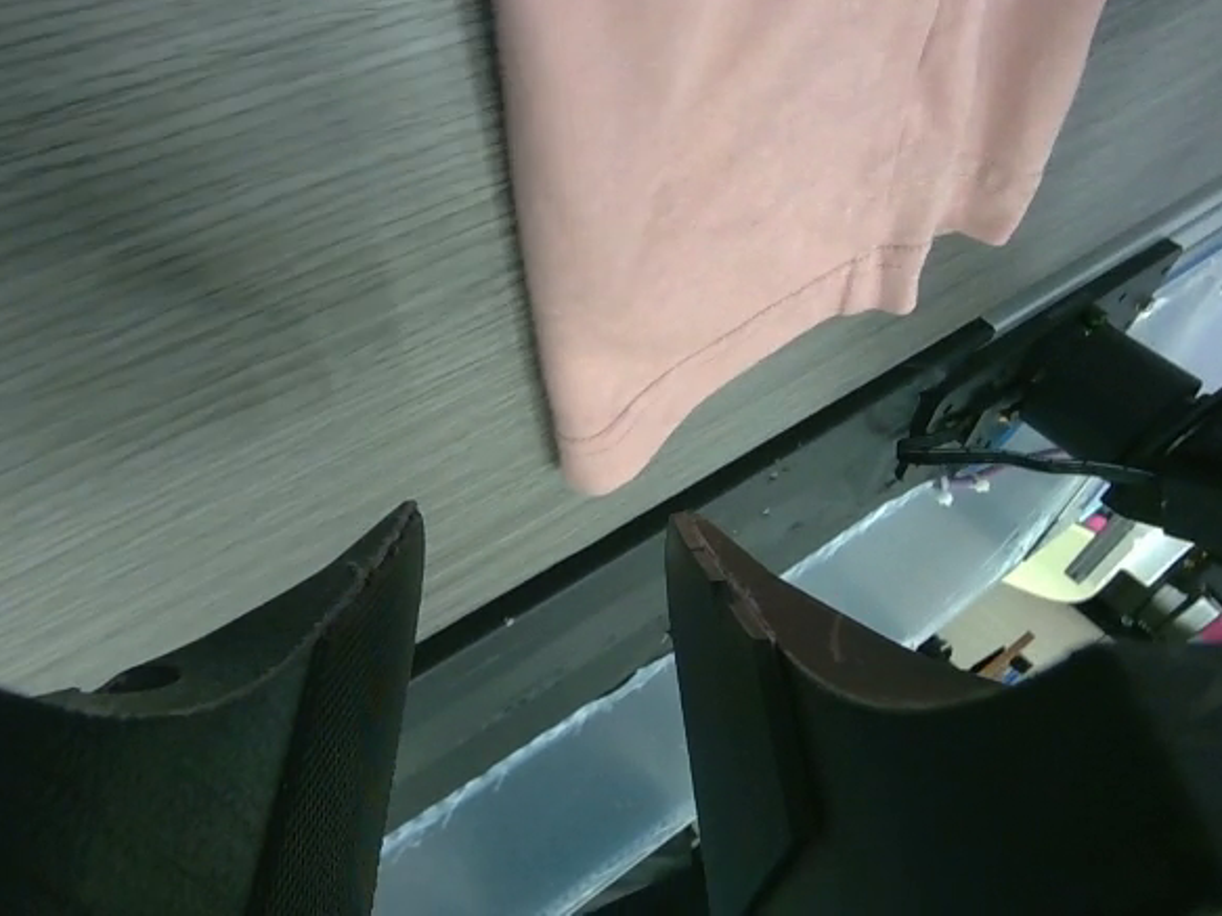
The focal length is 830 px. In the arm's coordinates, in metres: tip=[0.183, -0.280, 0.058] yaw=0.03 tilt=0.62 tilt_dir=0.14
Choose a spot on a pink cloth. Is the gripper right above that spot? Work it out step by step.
Pink cloth: pixel (764, 99)
Going straight down, the gripper lands at: (422, 371)
Error right in the image ≈ 0.082 m
Error up in the image ≈ 0.042 m
Image right, in the arm's axes = (cos(yaw), sin(yaw)) = (cos(0.03), sin(0.03)) = (1.000, 0.030)
Image up, in the arm's axes = (-sin(yaw), cos(yaw)) = (-0.030, 1.000)
Move = error right × image right + error up × image up = 0.082 × (1.000, 0.030) + 0.042 × (-0.030, 1.000) = (0.081, 0.044) m
Goal = tip + move = (0.183, -0.280) + (0.081, 0.044) = (0.264, -0.236) m
Distance to move = √(0.081² + 0.044²) = 0.092 m
Lined up (within 0.02 m)? 0.092 ≥ 0.02, so no
